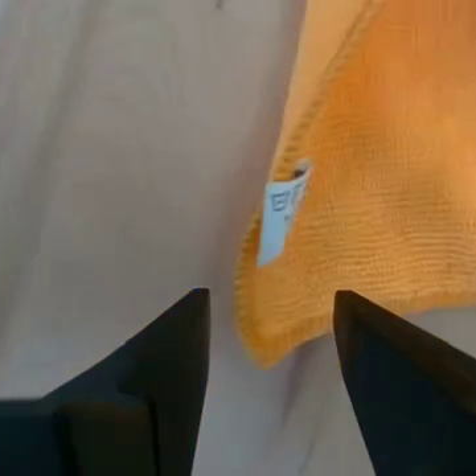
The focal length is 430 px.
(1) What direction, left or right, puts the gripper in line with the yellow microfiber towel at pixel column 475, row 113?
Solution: With respect to the fingers, the yellow microfiber towel at pixel column 475, row 113 is located on the right.
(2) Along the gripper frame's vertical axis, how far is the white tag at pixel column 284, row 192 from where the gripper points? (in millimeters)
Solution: For the arm to point straight at the white tag at pixel column 284, row 192, its up/down shift in the gripper's own frame is 28mm up.
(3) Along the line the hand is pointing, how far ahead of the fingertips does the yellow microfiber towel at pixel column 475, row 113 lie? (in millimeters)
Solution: The forward offset of the yellow microfiber towel at pixel column 475, row 113 from the gripper's fingertips along the gripper's axis is 33mm.
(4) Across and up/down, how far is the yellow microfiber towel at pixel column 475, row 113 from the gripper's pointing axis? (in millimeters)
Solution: Aligning the claw with the yellow microfiber towel at pixel column 475, row 113 in the tool frame takes 57mm right and 46mm up.
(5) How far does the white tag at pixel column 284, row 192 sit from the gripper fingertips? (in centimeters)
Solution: Distance from the claw tips to the white tag at pixel column 284, row 192 is estimated at 3.0cm.
